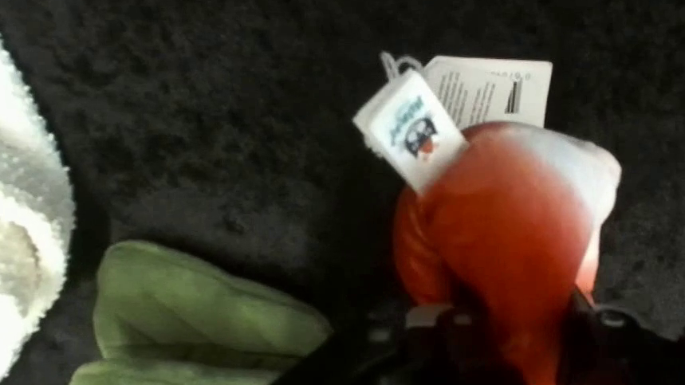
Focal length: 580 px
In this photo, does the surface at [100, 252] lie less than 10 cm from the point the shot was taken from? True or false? false
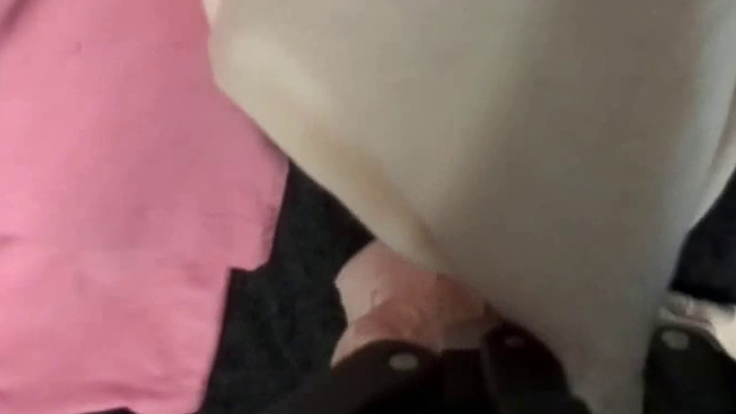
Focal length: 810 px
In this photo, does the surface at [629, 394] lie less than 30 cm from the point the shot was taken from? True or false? true
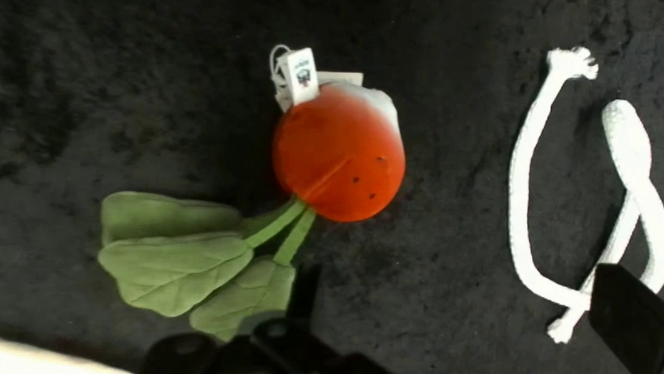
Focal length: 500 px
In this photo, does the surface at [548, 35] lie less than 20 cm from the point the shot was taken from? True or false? false
